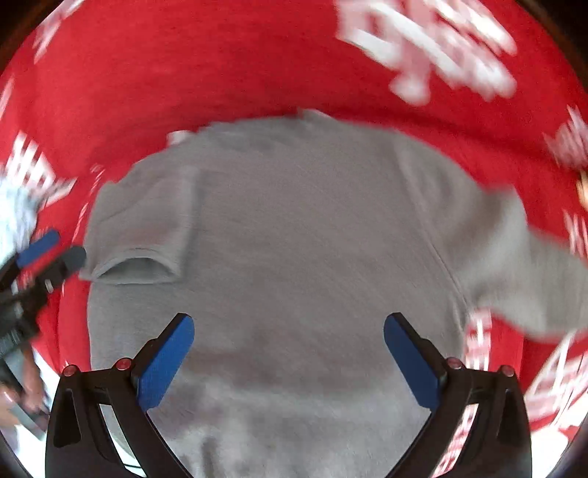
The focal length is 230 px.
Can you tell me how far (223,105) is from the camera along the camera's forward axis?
0.744ft

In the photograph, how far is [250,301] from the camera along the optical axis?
0.646 ft

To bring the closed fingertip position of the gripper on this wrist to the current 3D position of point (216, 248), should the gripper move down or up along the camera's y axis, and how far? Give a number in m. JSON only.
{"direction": "up", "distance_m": 0.036}

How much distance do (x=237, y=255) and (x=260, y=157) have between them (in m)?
0.112

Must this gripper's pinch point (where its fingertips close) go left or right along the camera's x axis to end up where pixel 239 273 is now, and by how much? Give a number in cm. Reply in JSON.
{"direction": "left", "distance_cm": 4.8}

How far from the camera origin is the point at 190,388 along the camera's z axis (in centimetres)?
17.2

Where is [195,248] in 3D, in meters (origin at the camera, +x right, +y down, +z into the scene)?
(-0.098, 0.001, 0.221)

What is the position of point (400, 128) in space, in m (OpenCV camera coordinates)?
(0.135, -0.145, 0.225)

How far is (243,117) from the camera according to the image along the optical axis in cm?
24.9

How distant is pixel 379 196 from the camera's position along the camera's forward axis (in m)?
0.214

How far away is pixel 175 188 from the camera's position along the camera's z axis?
0.766ft

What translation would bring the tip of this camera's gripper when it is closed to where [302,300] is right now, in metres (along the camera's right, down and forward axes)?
(0.009, 0.008, 0.058)

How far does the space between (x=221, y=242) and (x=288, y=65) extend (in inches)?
7.74

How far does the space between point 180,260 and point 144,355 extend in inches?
5.96

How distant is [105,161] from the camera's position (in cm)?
29.7

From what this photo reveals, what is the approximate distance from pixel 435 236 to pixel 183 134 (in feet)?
1.112

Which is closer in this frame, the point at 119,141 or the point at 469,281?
the point at 469,281

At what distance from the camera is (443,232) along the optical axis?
187mm

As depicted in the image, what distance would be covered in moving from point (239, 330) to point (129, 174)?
28.9cm

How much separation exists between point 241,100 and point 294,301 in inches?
9.02

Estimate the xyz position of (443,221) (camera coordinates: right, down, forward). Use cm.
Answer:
(15.7, -2.6, 19.1)

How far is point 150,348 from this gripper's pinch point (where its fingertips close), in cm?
8.1

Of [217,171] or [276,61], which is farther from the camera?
[217,171]

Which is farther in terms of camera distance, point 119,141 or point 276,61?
point 119,141

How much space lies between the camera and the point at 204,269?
0.213 m
